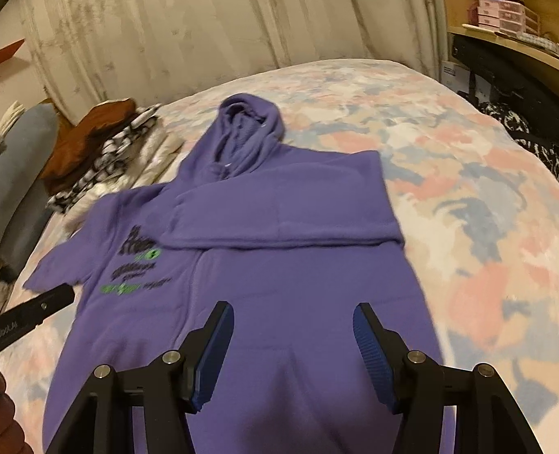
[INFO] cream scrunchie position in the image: not visible
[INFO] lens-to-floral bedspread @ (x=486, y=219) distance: 0.277m
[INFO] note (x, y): not in the image
